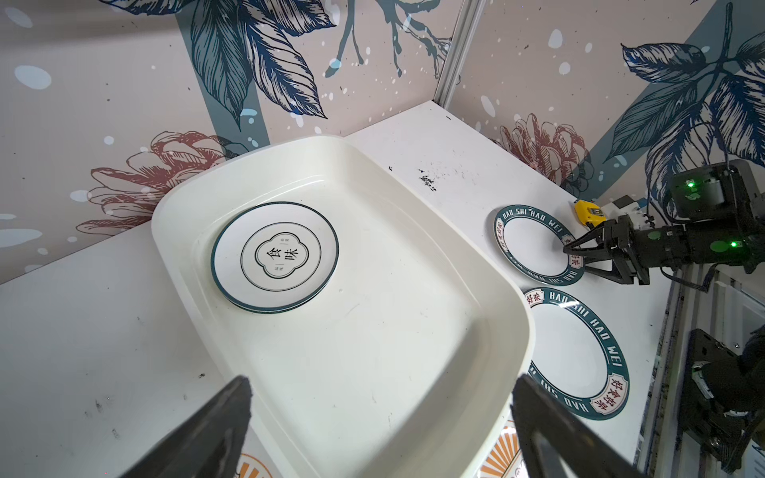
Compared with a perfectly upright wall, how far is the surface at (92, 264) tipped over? 90 degrees
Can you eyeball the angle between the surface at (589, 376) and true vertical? 85 degrees
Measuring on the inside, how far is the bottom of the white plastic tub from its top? 9 cm
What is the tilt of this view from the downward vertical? 38 degrees
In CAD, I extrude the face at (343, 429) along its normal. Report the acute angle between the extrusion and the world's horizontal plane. 89 degrees
